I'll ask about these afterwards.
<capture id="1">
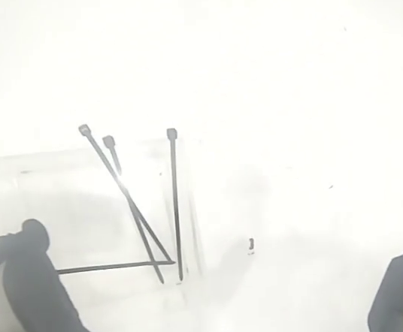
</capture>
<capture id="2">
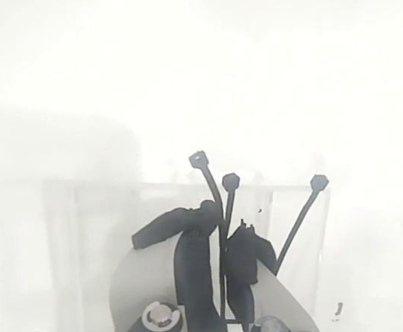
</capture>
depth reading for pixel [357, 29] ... 170 mm
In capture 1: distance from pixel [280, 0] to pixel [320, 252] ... 179 mm
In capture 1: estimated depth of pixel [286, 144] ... 248 mm
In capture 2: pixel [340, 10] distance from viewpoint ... 168 mm
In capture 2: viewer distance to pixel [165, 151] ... 153 mm
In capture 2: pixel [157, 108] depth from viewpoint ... 153 mm
